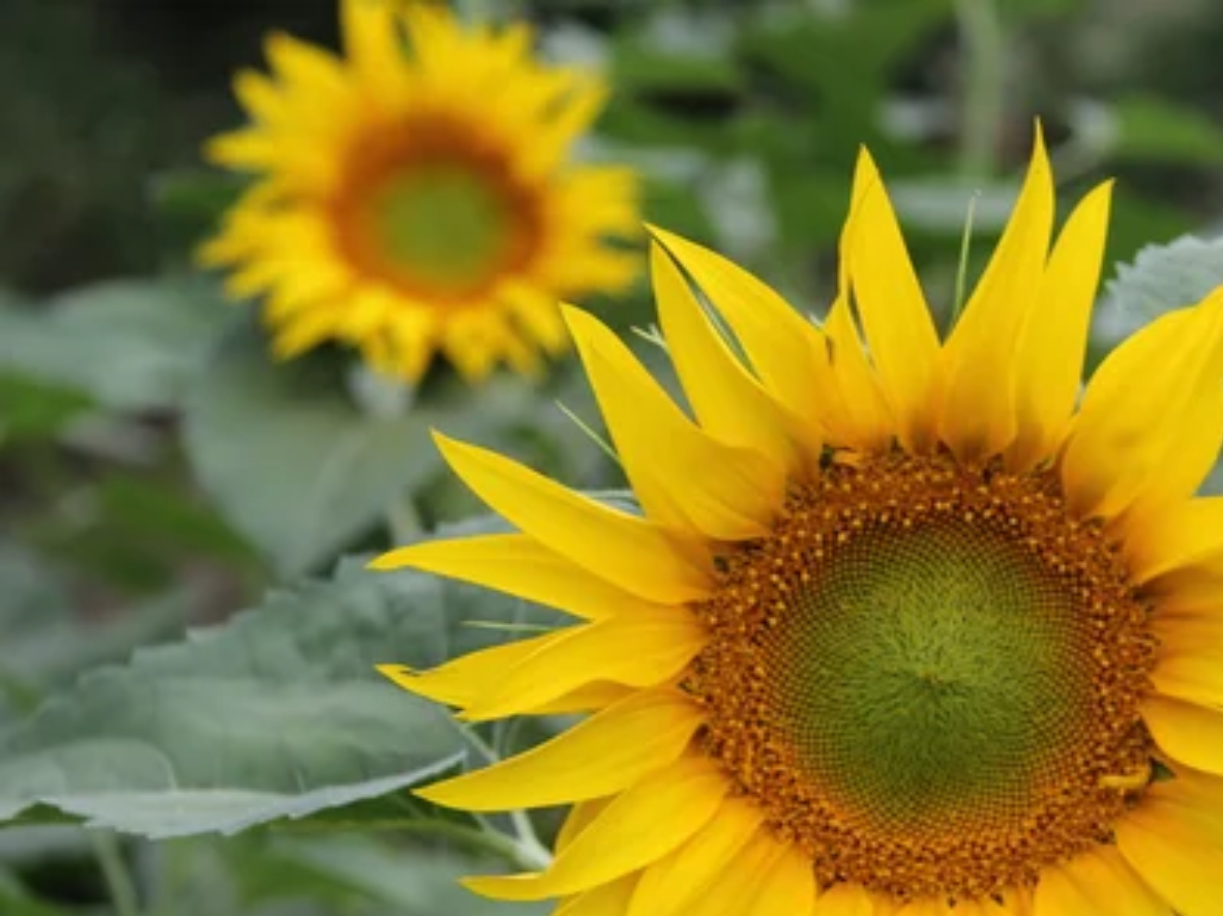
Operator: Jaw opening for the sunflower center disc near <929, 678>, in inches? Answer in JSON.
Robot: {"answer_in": 3.1}
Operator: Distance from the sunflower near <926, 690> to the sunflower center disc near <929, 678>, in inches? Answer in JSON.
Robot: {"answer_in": 0.1}
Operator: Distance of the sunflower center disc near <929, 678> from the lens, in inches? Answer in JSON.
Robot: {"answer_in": 24.2}
